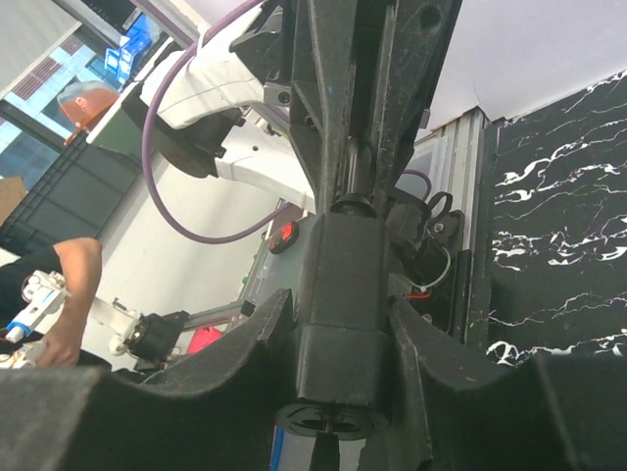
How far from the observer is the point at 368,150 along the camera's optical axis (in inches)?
5.60

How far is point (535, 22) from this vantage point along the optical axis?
1.872 ft

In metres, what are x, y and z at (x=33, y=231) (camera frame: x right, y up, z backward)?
(-1.261, 0.020, -1.994)

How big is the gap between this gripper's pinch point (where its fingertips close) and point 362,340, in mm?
54

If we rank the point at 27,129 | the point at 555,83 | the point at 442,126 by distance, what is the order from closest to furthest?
the point at 555,83
the point at 442,126
the point at 27,129

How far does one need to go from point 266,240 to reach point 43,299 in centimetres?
48.4

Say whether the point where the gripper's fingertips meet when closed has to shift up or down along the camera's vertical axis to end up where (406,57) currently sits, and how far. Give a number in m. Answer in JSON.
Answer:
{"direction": "up", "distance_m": 0.082}

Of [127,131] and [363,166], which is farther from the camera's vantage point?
[127,131]

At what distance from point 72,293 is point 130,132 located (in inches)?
15.36

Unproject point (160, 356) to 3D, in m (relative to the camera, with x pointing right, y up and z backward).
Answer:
(-0.369, -0.293, -1.049)

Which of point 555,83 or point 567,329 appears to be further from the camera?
point 555,83

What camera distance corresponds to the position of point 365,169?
139 millimetres

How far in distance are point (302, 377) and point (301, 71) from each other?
0.431 ft

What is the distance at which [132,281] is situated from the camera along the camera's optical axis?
7.293ft

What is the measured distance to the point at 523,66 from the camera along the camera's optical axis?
2.056 ft

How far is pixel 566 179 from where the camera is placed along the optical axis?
501 millimetres

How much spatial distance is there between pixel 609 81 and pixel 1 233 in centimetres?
230.0

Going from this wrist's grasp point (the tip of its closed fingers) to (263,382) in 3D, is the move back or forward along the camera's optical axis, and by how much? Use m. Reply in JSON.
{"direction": "back", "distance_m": 0.054}

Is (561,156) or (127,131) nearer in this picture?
(561,156)

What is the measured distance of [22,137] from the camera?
2.47 metres

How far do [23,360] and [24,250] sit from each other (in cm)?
138.8

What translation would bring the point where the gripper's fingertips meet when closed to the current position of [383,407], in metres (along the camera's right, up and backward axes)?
(0.007, -0.017, 0.058)

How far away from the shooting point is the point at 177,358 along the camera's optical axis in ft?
3.29

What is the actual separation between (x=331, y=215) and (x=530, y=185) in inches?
20.02

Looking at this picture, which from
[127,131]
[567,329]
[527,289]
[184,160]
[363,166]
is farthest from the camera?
[127,131]

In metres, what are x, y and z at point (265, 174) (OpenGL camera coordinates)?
(-0.054, 0.070, -0.494)

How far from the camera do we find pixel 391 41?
0.474 ft
